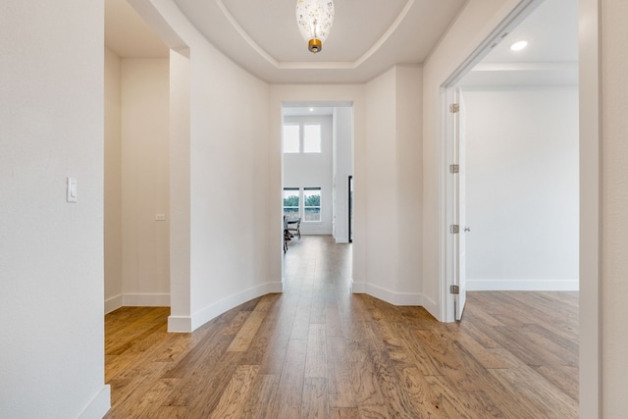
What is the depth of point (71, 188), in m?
1.31
